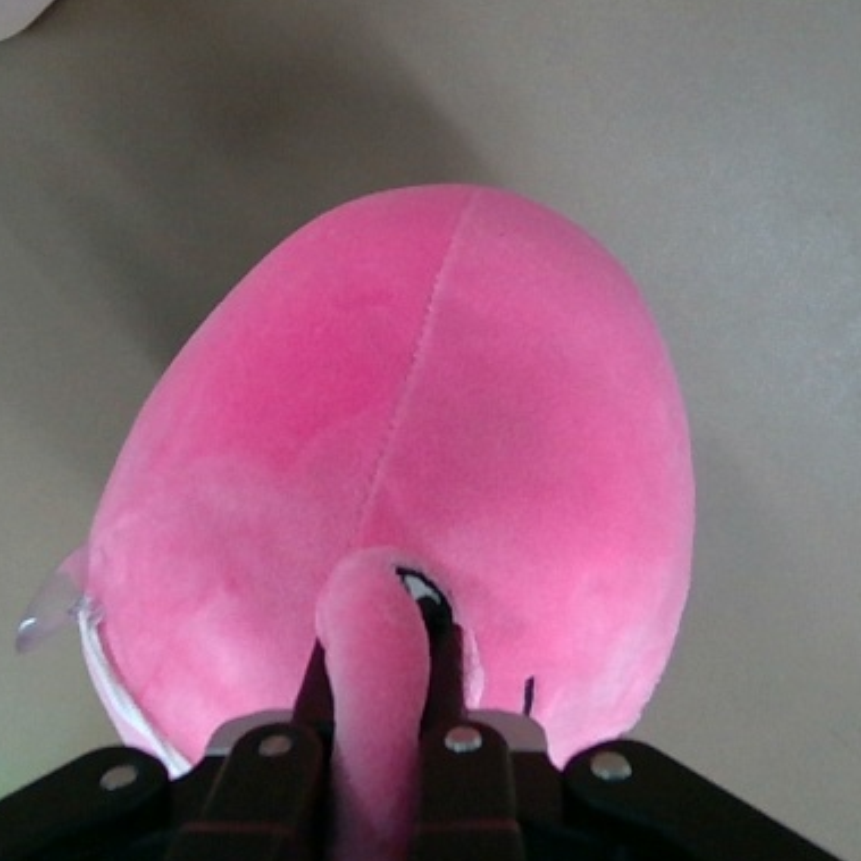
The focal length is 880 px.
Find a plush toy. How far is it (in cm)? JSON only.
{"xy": [430, 391], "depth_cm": 19.3}
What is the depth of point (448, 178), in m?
0.427
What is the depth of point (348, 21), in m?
0.416
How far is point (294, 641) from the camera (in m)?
0.170
